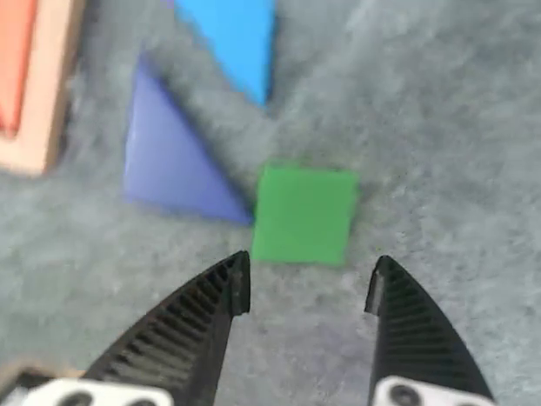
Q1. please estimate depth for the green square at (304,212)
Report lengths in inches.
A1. 5.6 inches.

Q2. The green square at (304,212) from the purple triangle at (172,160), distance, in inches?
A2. 2.0 inches.

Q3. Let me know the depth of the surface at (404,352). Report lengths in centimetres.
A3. 8.7 centimetres.

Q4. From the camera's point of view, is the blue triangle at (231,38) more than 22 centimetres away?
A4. Nope.

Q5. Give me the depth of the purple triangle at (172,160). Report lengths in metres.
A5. 0.134 metres.

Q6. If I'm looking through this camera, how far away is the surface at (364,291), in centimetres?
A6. 16.7 centimetres.

